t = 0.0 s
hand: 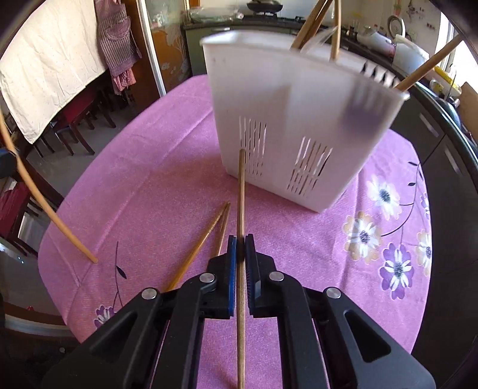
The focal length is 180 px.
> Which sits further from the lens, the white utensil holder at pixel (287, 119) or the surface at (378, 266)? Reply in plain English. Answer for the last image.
The surface at (378, 266) sits farther back.
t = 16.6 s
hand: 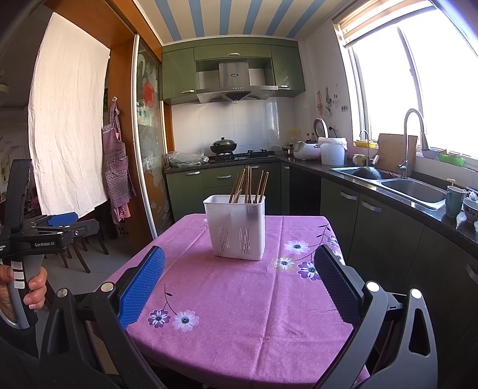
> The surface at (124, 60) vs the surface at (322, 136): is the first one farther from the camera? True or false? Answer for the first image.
True.
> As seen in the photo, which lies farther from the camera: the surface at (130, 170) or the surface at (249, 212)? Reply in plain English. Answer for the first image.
The surface at (130, 170), by depth.
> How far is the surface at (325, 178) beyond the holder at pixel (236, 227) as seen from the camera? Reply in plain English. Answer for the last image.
Depth difference is 63.5 centimetres.
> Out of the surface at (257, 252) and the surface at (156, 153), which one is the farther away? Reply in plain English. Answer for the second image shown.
That's the surface at (156, 153).
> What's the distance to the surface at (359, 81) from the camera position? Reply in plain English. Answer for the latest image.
It's 120.4 centimetres away.
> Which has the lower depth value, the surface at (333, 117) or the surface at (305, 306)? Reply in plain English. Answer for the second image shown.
The surface at (305, 306) sits closer.
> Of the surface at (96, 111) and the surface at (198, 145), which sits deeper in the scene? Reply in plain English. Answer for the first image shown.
That's the surface at (96, 111).
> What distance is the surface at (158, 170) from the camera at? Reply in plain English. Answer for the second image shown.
I'd say 177.6 centimetres.
